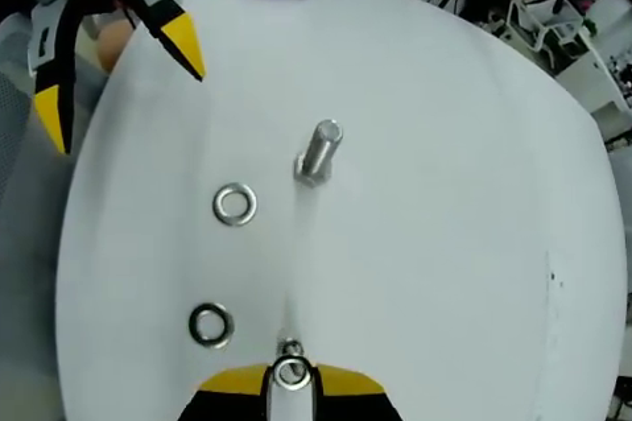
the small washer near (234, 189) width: 3.6 cm
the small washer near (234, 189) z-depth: 22.5 cm
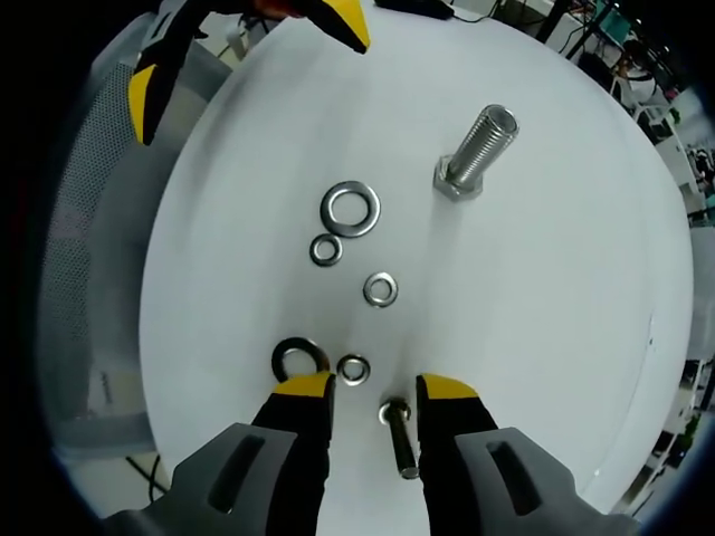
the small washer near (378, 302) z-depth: 13.2 cm
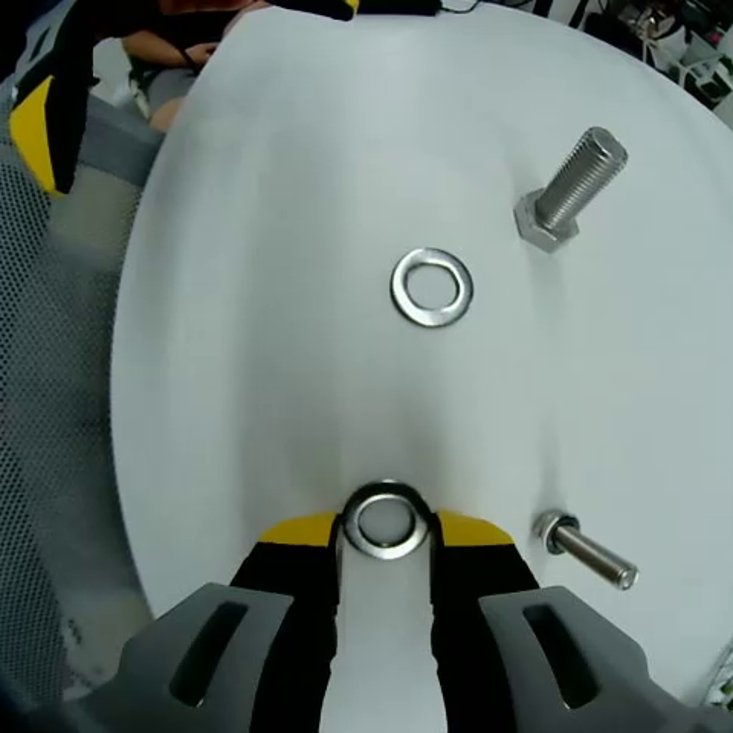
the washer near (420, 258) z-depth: 13.4 cm
